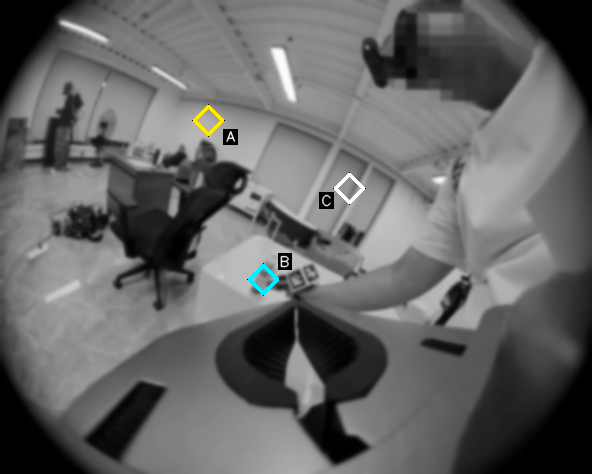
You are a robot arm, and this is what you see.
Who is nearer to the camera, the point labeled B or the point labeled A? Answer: point labeled B
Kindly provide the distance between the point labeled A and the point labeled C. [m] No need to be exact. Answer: 4.4
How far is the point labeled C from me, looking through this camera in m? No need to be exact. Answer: 3.2
